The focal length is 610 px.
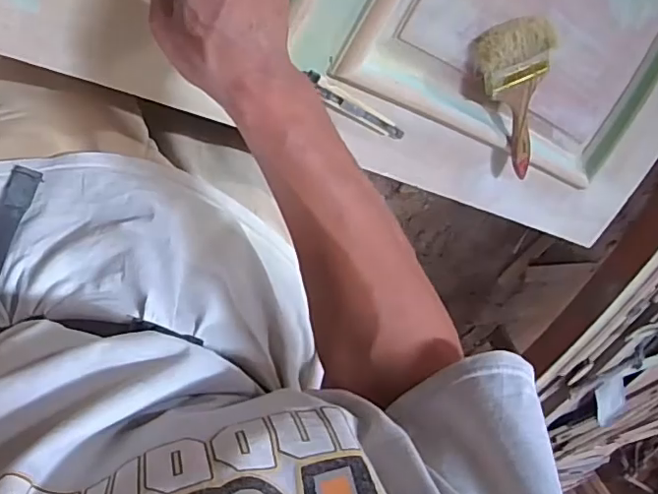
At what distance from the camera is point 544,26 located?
2.038ft

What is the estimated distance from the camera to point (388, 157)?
2.207 feet

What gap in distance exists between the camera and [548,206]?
86.1cm

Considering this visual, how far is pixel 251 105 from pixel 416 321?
17.7 cm

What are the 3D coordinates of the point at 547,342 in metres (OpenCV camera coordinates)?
(0.542, 0.239, 1.392)

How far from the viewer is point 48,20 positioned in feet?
1.408

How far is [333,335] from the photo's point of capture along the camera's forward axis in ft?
1.385

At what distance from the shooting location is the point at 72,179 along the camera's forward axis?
495mm

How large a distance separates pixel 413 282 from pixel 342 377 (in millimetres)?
84

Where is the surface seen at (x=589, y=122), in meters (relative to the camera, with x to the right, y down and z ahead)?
(0.380, -0.149, 0.788)

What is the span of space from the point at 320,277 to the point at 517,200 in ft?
1.624

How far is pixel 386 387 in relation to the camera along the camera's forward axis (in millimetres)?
402

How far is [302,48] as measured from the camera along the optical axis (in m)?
0.552

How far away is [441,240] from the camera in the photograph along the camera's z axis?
2078mm

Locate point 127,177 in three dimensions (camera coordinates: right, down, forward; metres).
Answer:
(-0.177, -0.061, 0.508)
